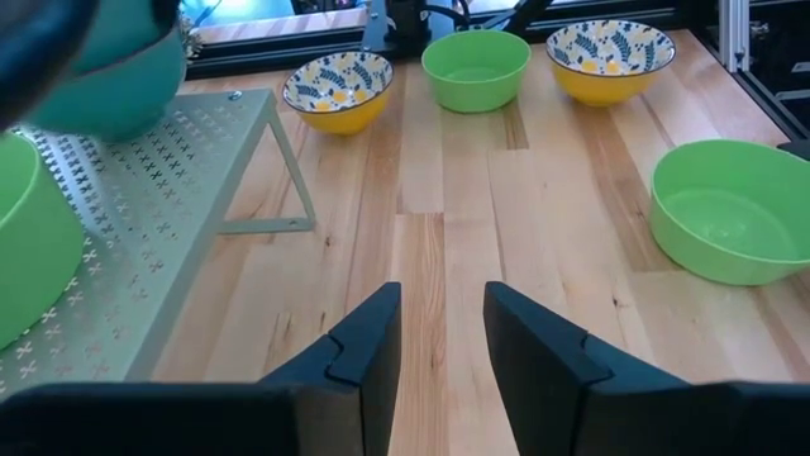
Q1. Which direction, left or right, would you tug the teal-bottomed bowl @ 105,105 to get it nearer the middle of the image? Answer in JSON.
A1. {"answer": "right"}

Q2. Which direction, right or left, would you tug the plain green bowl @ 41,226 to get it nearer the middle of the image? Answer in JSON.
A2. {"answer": "right"}

